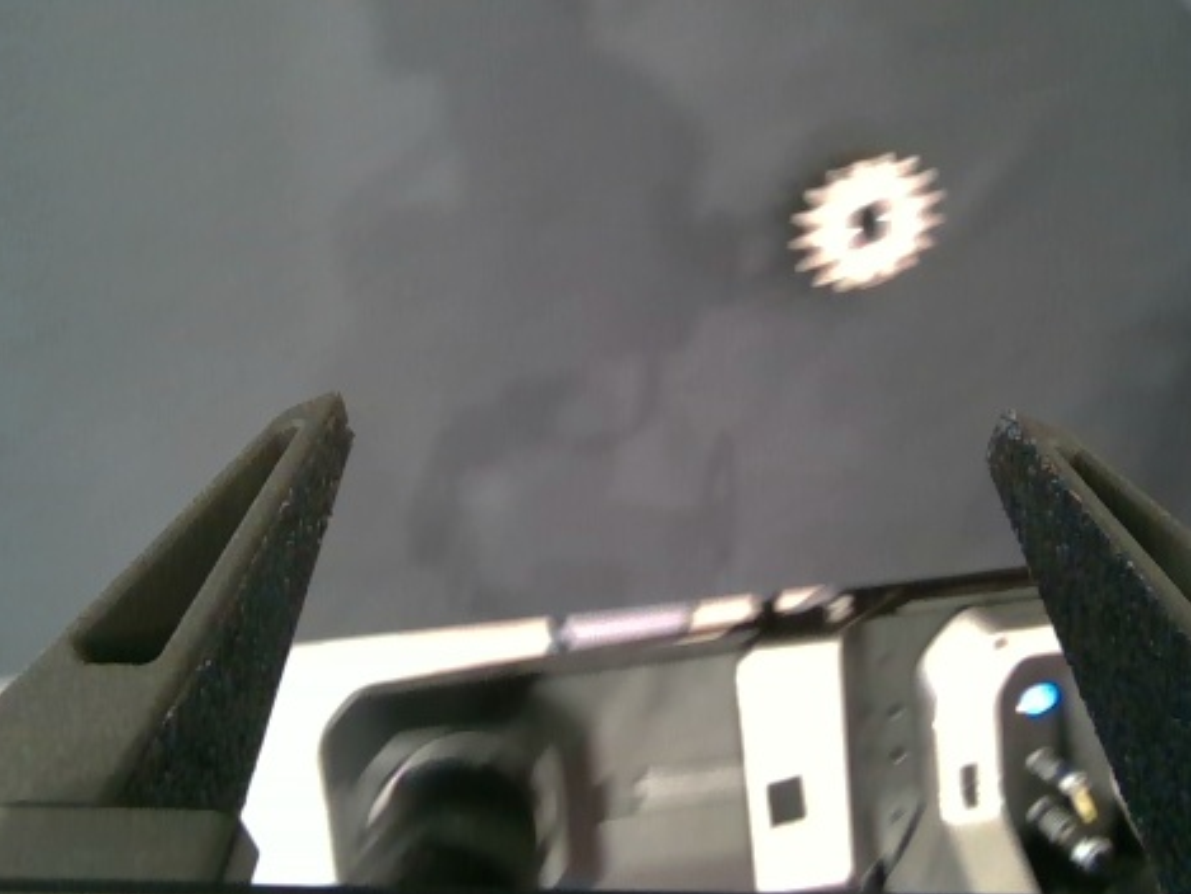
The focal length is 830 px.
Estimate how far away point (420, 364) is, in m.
0.299
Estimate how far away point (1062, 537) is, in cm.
10.5
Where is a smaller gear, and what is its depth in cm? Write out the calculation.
Position in the image: (869, 217)
Edge pixels: (847, 169), (888, 278)
Apparent size = √((888 - 847)² + (278 - 169)²) = 116 px
Real size ≈ 4.0 cm
Distance = focal length × real size / apparent size = 830 × 4.0 / 116 = 28.6 cm
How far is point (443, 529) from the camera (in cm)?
33.6
